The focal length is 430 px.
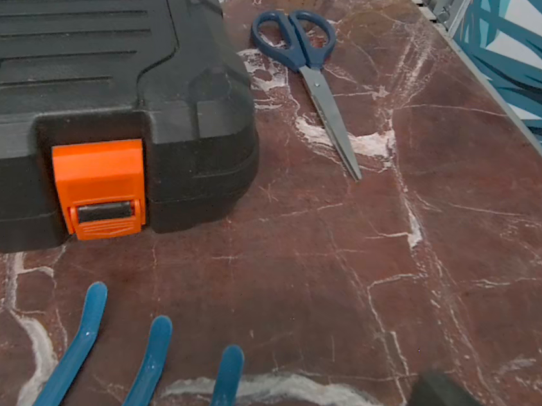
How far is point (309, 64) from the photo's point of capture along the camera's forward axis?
1.066ft

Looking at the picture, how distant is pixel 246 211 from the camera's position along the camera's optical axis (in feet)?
0.801

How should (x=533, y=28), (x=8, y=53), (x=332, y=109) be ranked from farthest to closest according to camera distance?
(x=533, y=28), (x=332, y=109), (x=8, y=53)

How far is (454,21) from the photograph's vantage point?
47.6 centimetres

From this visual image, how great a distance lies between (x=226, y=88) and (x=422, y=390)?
12.6 cm

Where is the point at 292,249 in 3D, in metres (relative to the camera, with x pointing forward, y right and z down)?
(0.237, 0.009, 0.021)

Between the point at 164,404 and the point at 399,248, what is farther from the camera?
the point at 399,248

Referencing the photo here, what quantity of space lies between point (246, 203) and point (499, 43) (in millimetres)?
326

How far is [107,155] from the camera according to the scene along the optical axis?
0.166 m

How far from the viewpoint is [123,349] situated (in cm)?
19.0

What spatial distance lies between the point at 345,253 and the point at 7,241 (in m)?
0.167

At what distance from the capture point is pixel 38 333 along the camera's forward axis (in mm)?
184

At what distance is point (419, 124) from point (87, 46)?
0.749 feet

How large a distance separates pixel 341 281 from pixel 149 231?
0.101m

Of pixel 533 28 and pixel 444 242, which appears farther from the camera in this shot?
pixel 533 28

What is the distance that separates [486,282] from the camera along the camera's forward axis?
0.818ft

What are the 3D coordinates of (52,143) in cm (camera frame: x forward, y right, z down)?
(16.0, -8.7, -2.2)

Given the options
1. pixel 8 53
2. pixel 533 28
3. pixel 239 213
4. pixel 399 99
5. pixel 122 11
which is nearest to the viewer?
pixel 8 53

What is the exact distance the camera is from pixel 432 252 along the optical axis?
253mm

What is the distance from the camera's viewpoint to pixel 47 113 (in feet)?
0.506

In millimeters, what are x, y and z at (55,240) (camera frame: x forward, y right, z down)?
(191, -101, 16)

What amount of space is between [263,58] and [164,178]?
0.607 ft

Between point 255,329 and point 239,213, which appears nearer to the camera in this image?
point 255,329
